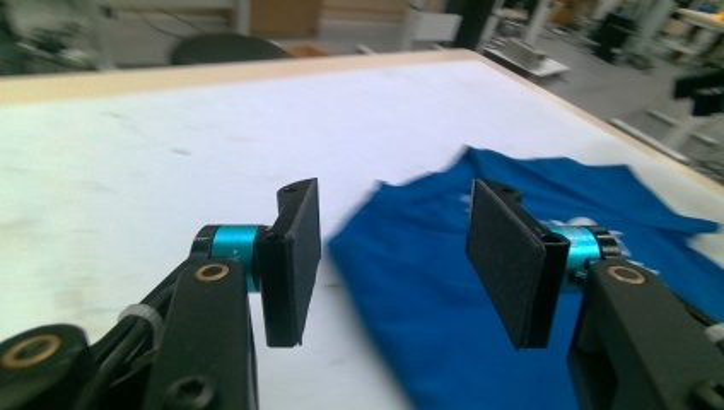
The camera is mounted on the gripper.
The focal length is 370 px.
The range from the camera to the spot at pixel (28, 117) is 0.26 m.
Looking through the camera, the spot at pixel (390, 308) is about 0.20 m away.
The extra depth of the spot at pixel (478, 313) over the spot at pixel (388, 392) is 0.04 m.
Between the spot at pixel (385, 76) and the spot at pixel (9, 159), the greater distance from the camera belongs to the spot at pixel (385, 76).
